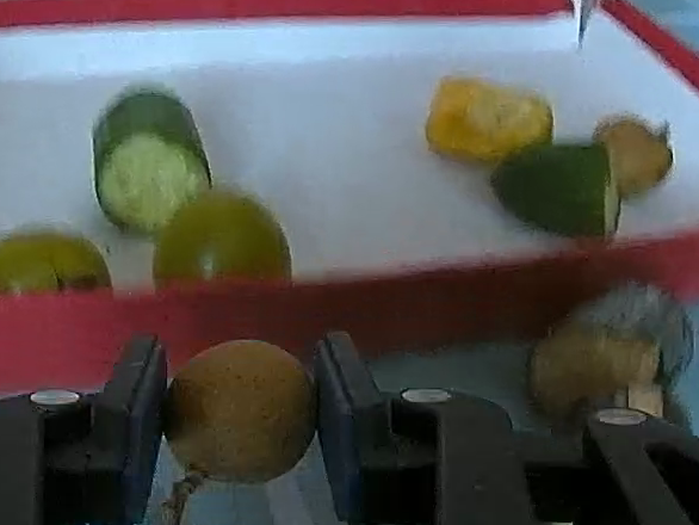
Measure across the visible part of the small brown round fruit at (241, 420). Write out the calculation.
Physical span ≈ 2.1 cm
Endpoints: (236, 482), (249, 342)
Span in pixels = √((249 - 236)² + (482 - 342)²) = 141 px
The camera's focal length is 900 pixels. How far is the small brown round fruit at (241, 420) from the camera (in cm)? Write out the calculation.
Distance = focal length × physical span / span in pixels = 900 × 2.1 / 141 = 13.4 cm
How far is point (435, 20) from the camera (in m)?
0.394
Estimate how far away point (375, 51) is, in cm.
38.7
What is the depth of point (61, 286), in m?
0.200
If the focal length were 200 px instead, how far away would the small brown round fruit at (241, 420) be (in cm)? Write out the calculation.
Distance = focal length × physical span / span in pixels = 200 × 2.1 / 141 = 3.0 cm
